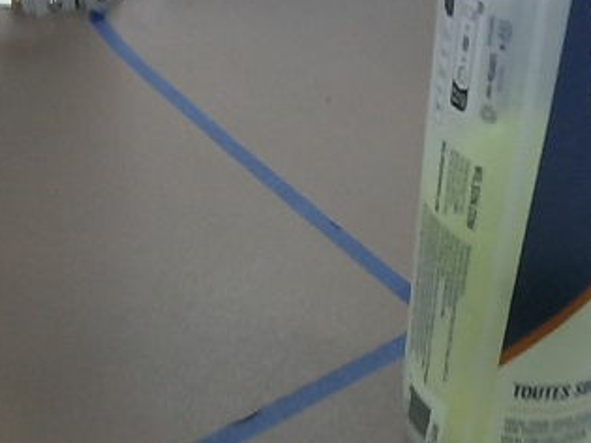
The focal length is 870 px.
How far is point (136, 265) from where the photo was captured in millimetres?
407

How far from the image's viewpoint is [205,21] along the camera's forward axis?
0.61m

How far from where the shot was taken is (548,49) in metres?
0.19

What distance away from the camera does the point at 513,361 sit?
247mm

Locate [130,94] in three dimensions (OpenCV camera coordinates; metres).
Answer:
(-0.096, -0.074, 0.530)

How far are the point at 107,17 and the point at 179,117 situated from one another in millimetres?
138

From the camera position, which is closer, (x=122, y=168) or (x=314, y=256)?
(x=314, y=256)

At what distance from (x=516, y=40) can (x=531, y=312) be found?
0.258 feet

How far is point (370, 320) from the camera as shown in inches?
14.79

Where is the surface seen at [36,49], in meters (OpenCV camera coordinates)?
(-0.161, -0.107, 0.574)

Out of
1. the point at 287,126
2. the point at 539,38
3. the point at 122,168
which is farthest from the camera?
the point at 287,126

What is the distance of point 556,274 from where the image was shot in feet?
0.74

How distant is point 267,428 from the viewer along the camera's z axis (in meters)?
0.33

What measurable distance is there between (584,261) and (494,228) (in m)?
0.03

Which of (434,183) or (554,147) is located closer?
(554,147)

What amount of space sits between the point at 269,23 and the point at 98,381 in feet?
1.08

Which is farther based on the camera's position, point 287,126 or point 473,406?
point 287,126

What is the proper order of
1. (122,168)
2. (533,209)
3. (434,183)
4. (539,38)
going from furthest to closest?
(122,168) > (434,183) > (533,209) > (539,38)

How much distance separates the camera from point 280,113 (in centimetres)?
51.3

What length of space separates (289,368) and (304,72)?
25.1cm

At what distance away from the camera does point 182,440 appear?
32.7 centimetres

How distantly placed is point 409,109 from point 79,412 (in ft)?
0.89

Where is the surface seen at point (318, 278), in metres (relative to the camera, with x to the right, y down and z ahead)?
(0.010, 0.026, 0.398)
